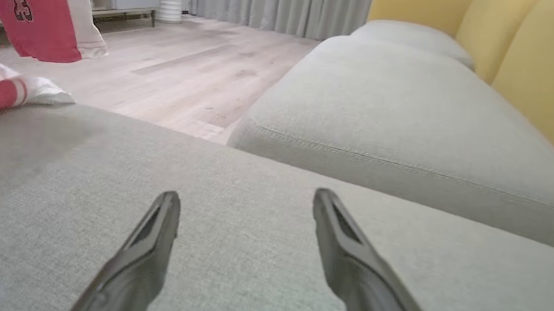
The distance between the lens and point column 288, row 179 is 12.3 in.
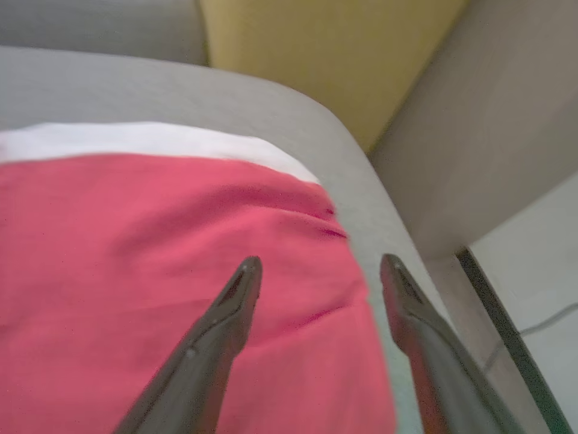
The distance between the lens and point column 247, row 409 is 5.1 in.
